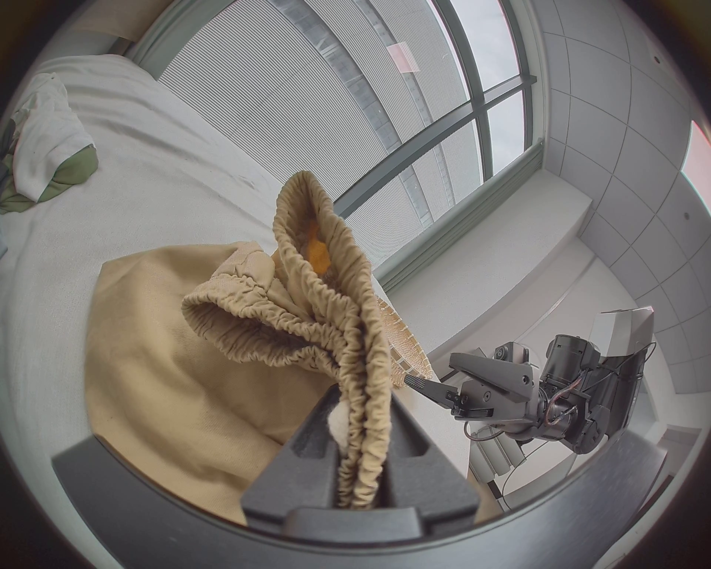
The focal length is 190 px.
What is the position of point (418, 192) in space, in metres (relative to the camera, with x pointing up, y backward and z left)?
(0.738, -1.401, -0.515)

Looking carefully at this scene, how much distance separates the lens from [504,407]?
0.122 m

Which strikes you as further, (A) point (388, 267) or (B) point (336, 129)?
(A) point (388, 267)

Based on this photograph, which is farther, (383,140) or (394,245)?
(394,245)

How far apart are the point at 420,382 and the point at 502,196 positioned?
2374 mm

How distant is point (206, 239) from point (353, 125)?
1.174 metres

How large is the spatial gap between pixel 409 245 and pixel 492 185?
3.569 feet

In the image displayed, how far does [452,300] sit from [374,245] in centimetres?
95.6

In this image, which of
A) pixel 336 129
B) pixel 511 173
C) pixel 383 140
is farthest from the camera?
pixel 511 173

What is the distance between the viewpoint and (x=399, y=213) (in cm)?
149.0

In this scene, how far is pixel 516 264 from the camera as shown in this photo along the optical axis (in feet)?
5.107

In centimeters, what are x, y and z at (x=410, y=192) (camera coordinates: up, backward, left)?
(71.9, -136.9, -43.3)

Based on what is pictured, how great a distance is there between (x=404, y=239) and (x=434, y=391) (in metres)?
1.668

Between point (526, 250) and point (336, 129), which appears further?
point (526, 250)

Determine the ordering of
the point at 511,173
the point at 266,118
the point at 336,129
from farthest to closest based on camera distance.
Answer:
the point at 511,173 > the point at 336,129 > the point at 266,118

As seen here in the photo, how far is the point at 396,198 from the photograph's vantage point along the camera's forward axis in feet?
4.504

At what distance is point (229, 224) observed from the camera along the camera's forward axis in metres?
0.302

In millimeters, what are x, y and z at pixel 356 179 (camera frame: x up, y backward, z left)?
(744, -1259, -18)

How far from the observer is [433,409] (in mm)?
513

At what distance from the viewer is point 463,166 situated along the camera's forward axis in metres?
1.360

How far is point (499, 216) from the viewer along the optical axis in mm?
1714

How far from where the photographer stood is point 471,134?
45.59 inches

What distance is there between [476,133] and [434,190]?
0.634 m
